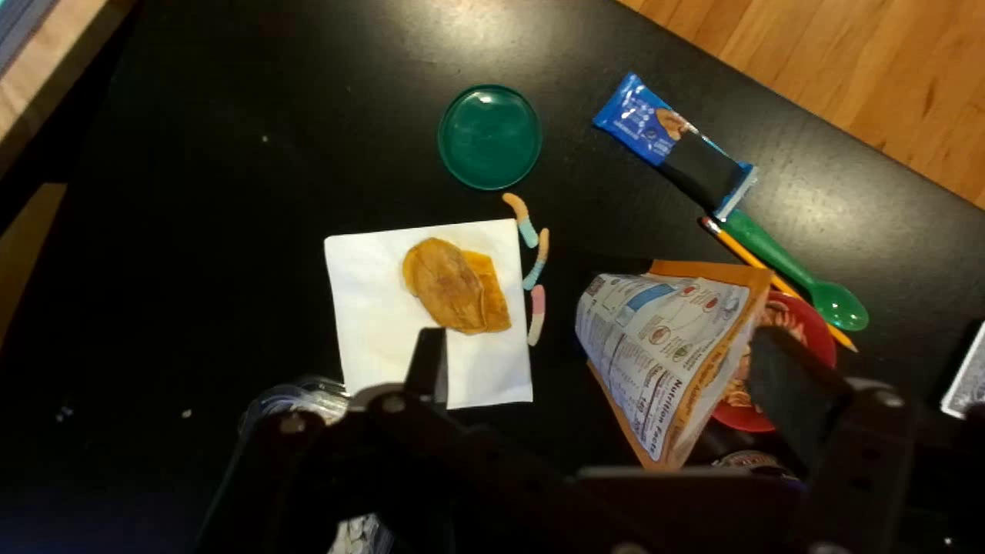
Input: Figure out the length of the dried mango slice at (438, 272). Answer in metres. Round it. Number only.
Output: 0.09
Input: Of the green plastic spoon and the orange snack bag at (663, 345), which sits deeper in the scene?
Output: green plastic spoon
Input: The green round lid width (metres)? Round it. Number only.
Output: 0.09
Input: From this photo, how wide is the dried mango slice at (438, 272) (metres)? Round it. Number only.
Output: 0.05
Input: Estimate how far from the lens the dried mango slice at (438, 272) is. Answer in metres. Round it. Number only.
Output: 0.49
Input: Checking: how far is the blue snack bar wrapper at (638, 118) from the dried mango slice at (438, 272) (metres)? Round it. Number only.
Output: 0.21
